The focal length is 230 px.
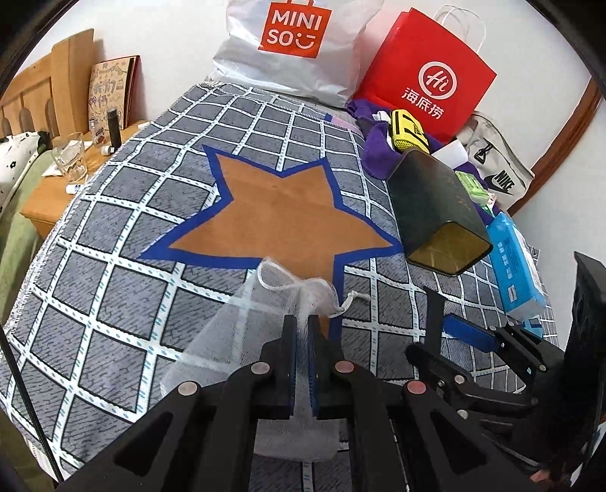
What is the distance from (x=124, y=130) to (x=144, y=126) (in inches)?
17.57

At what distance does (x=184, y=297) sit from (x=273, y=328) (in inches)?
2.08

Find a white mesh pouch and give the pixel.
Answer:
(242,332)

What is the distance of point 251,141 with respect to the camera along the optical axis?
214 millimetres

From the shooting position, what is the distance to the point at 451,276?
0.690ft

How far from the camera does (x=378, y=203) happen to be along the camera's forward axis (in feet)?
0.70

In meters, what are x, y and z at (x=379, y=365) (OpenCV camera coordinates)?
(0.052, 0.066, 0.135)

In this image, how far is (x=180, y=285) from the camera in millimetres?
117

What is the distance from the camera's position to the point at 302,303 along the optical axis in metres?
0.14

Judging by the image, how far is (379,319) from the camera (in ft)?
0.50

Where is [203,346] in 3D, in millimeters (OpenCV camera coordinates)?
(-49, 43, 107)

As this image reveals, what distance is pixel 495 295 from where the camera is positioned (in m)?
0.23

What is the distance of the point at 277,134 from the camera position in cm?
23.5

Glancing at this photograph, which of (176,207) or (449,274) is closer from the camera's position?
(176,207)

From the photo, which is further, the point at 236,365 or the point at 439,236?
the point at 439,236

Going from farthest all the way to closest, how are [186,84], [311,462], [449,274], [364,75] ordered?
[186,84] → [364,75] → [449,274] → [311,462]

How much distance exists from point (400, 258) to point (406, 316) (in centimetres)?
5.4

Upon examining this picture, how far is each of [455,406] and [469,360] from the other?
103 mm
